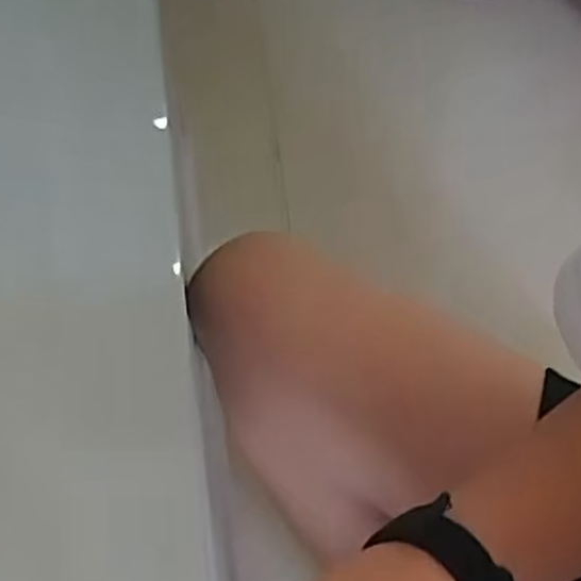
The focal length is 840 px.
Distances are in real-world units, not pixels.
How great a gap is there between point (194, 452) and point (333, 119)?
992 millimetres

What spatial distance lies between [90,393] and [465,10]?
996mm

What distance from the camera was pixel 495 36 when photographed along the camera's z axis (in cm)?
139.2

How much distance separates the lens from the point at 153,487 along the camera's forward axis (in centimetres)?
62.6

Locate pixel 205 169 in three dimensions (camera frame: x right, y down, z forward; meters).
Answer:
(-0.117, -0.167, 1.239)

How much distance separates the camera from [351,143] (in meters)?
1.536

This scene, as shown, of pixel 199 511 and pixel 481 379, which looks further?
pixel 199 511

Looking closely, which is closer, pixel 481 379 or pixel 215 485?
pixel 481 379

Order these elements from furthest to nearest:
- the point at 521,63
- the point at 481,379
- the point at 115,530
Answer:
the point at 521,63 > the point at 115,530 > the point at 481,379

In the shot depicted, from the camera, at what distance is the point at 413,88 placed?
147.7 cm

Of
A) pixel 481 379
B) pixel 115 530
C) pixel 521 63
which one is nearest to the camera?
pixel 481 379

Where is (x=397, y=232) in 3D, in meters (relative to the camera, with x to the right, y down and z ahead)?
(0.206, -0.108, 1.625)

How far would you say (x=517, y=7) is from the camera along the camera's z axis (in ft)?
4.480

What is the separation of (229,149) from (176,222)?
0.137 metres

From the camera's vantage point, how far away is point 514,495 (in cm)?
36.8

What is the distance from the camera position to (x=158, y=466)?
0.626 meters

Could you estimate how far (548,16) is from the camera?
1.385m

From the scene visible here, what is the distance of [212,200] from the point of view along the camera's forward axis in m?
1.292

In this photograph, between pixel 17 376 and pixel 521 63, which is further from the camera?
pixel 521 63

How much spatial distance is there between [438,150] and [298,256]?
3.496 ft

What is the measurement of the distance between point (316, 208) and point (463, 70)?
350 mm

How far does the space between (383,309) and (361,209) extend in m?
1.059

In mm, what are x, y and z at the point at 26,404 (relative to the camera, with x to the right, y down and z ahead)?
(-180, 80, 593)
